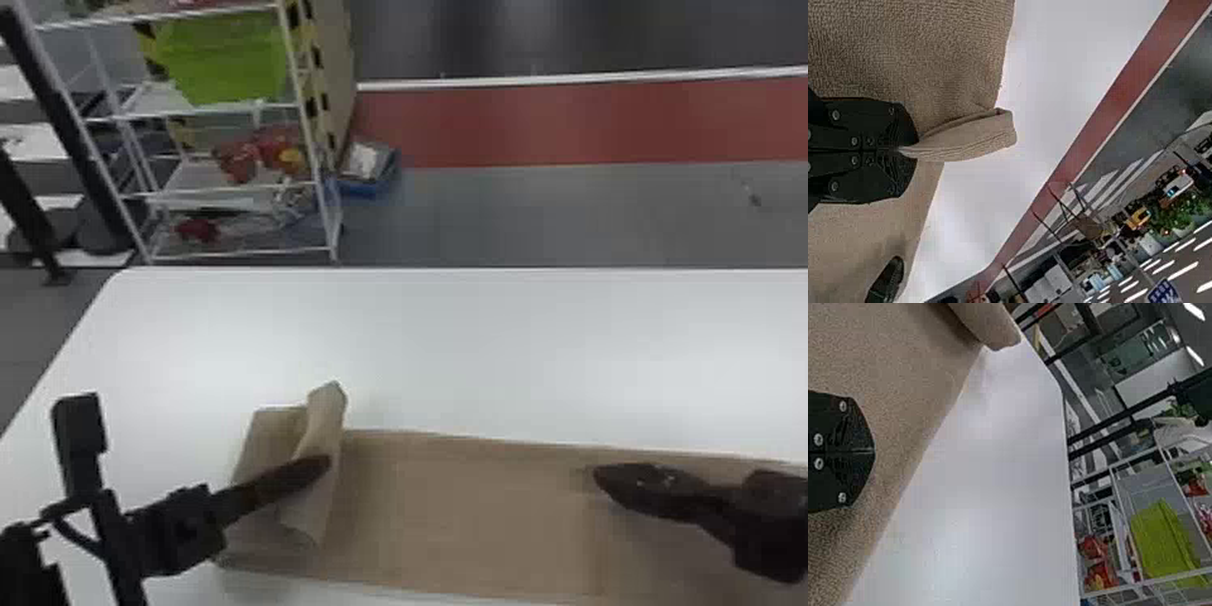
* **the towel @ x=842, y=357 z-depth:** 25 cm
* **pixel x=950, y=406-to-pixel x=1053, y=541 depth gap:** 8 cm
* **3D dist the towel @ x=842, y=357 to pixel x=1150, y=331:** 863 cm
* **pixel x=966, y=495 observed depth:** 32 cm
